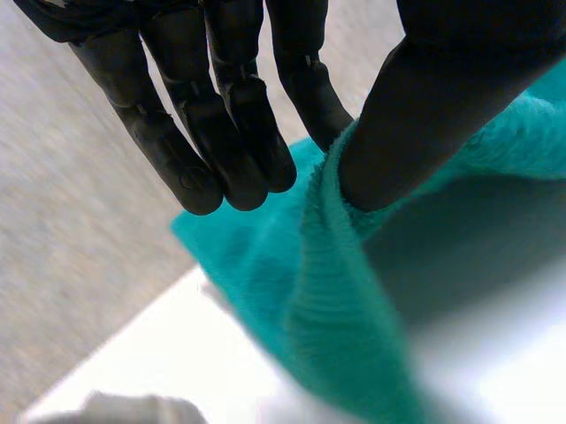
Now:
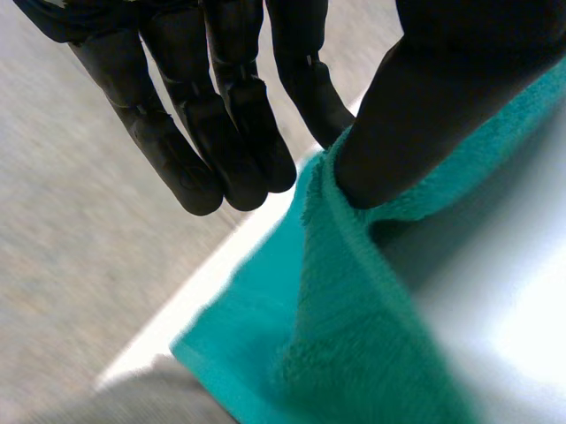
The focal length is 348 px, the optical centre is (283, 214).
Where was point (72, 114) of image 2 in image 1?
[48, 119]
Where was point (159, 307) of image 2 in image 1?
[113, 332]
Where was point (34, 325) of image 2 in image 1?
out of view
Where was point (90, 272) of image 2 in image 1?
[41, 287]
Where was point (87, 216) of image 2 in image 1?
[47, 227]
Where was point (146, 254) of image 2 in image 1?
[106, 274]
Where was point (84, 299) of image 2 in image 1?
[29, 316]
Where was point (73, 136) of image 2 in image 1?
[45, 142]
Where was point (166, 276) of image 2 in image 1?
[125, 299]
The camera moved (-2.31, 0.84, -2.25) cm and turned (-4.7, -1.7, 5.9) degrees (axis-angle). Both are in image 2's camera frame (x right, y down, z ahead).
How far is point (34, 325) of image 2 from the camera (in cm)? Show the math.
In image 1: out of view, so can't triangulate
Depth by eye: about 50.4 cm
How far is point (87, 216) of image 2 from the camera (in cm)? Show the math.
In image 1: (47, 227)
Lens distortion: small
Corrected for the turn = (47, 227) rotated by (4.7, 1.7, -5.9) degrees = (63, 222)
Shift in x = 63 - 87 = -24 px
Pixels from centre = 63 - 283 = -220 px
Depth = (focal length * move right - pixels from centre * move ahead) / shift = (348 * (-2.31) - (-220) * (-2.25)) / (-24) = (-803.88 - 495) / (-24) = -1298.88 / (-24) = 54.1 cm
